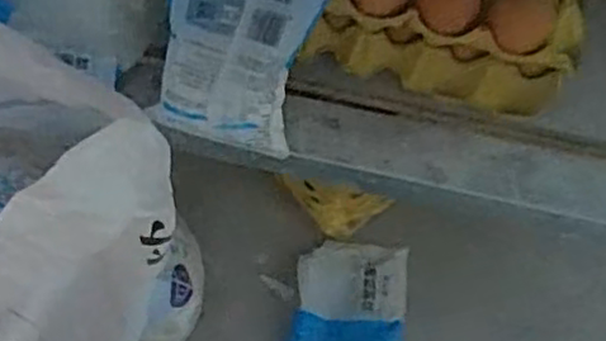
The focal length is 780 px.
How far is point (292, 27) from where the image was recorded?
0.552m

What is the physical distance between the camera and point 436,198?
0.627m

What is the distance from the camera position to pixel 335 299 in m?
0.777

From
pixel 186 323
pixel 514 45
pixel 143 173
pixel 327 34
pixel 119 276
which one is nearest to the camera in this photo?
pixel 143 173

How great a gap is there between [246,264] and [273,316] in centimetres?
6.1

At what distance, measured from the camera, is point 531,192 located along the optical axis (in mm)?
626

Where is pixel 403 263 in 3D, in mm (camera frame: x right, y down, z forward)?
(100, 95, 809)

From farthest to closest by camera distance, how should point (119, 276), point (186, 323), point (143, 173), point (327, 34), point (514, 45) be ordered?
point (186, 323) > point (327, 34) > point (514, 45) > point (119, 276) > point (143, 173)

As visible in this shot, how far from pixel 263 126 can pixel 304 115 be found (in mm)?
54

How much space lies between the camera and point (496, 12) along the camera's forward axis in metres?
0.560

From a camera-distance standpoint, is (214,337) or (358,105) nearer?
(358,105)

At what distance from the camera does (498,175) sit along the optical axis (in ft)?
2.061

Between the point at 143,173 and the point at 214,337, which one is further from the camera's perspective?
the point at 214,337

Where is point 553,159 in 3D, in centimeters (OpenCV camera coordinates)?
(19.3, -0.8, 63.9)

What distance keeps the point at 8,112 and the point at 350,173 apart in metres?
0.266

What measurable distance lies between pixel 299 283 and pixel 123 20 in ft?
1.088

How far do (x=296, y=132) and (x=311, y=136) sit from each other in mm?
13

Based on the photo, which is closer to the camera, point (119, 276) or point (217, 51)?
point (119, 276)

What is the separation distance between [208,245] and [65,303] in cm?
38.5

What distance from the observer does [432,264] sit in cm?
81.1

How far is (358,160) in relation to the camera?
620 millimetres

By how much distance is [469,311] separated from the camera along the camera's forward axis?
0.789 metres

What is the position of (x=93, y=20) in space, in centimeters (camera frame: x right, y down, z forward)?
(-16.0, -11.4, 57.9)
